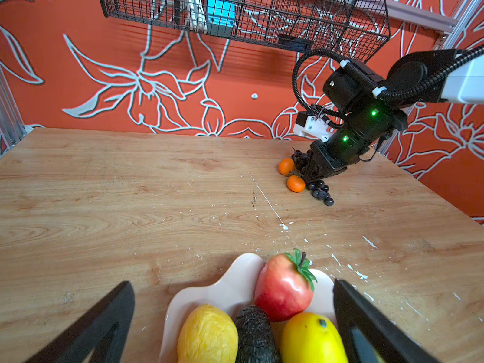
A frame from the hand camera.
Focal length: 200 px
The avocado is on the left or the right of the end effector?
right
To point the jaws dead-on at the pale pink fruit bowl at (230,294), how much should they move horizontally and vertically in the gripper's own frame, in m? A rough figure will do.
0.00 meters to the right, 0.15 meters down
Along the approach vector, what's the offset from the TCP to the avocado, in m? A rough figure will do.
0.04 meters
